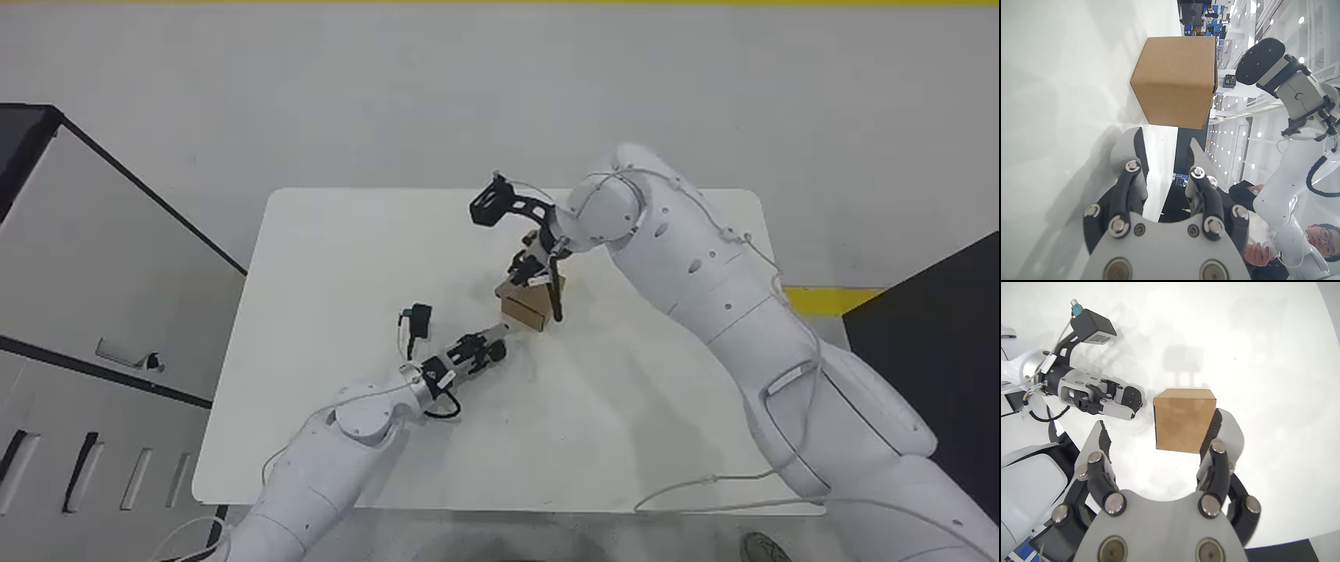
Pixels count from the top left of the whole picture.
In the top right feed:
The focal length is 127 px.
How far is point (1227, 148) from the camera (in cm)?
615.4
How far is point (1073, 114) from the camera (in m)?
0.068
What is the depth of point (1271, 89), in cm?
17.5
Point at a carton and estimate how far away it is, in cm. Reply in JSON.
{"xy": [1175, 84], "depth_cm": 12.0}
